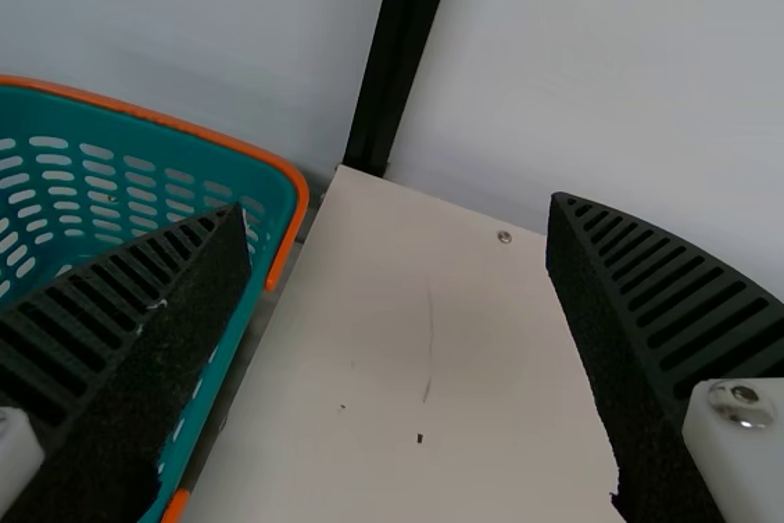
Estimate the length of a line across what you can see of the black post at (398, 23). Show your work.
Actual size ≈ 4.3 cm
Edge pixels: (378, 17), (429, 33)
Size in the image = √((429 − 378)² + (33 − 17)²) = 53 px
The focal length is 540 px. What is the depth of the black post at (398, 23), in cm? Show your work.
Depth = focal length × actual size ÷ size in the image = 540 × 4.3 ÷ 53 = 43.8 cm
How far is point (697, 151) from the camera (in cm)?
52.9
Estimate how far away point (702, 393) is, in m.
0.071
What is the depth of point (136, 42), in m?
0.541
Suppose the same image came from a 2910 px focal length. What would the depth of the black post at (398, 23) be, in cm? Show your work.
Depth = focal length × actual size ÷ size in the image = 2910 × 4.3 ÷ 53 = 236.1 cm
